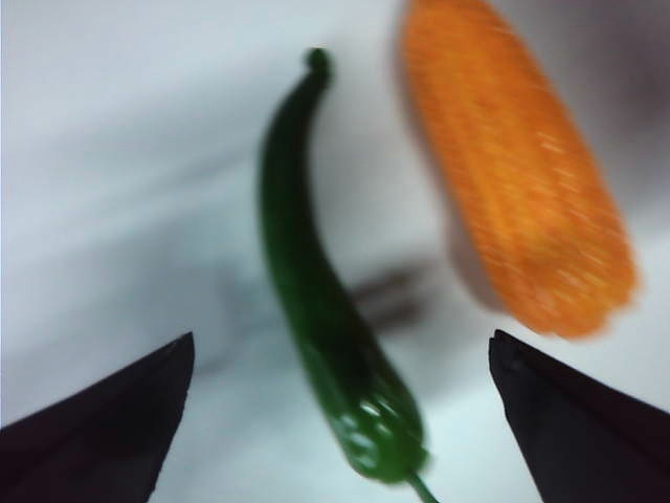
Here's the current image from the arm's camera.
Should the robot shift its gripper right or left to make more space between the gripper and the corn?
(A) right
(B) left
(B)
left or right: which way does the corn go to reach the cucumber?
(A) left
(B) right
(A)
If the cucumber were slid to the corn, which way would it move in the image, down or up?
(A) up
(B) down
(A)
